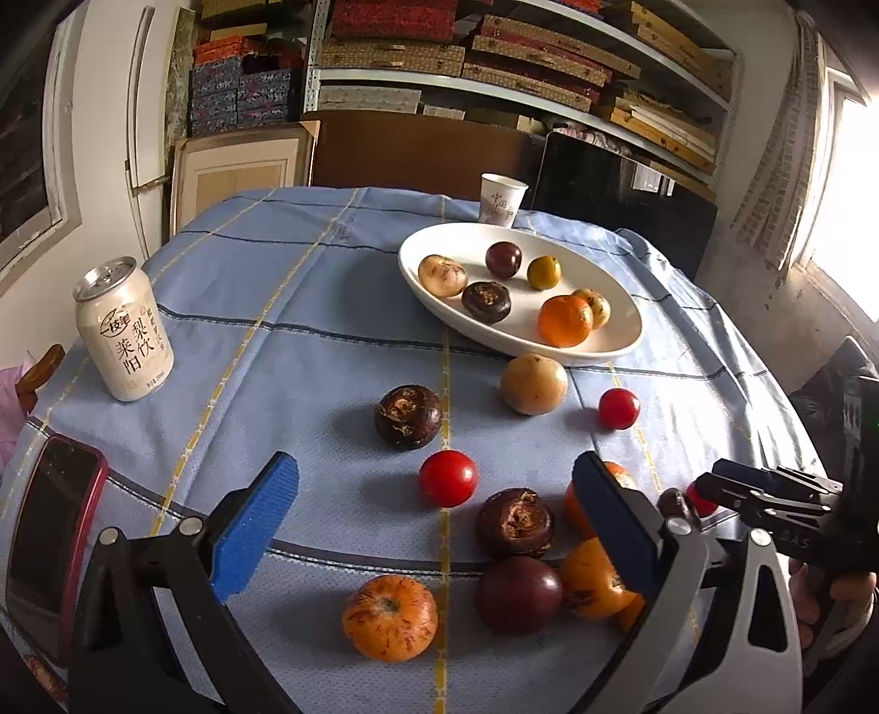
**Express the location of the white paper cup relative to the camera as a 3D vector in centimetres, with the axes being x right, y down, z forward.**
(9.9, -24.7, 44.8)

